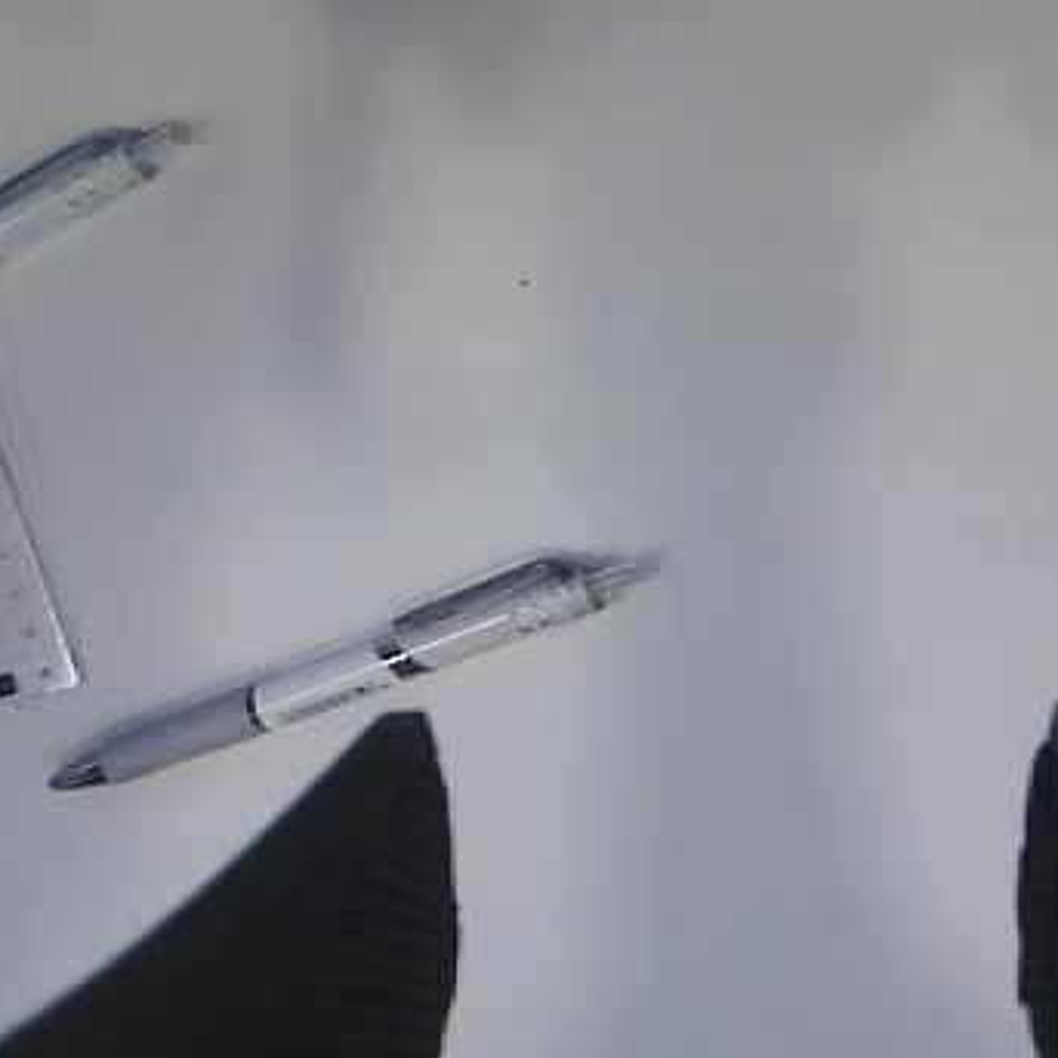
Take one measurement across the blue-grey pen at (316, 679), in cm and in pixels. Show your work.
True size ≈ 15.2 cm
Endpoints: (49, 782), (649, 553)
Size in the image = √((649 − 49)² + (782 − 553)²) = 642 px
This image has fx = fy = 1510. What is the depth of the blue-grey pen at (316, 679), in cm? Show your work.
Depth = focal length × true size ÷ size in the image = 1510 × 15.2 ÷ 642 = 35.8 cm
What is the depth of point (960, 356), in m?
0.340
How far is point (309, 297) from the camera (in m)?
0.357
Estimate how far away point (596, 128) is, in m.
0.347
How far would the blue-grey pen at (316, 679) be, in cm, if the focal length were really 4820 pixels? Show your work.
Depth = focal length × true size ÷ size in the image = 4820 × 15.2 ÷ 642 = 114.1 cm
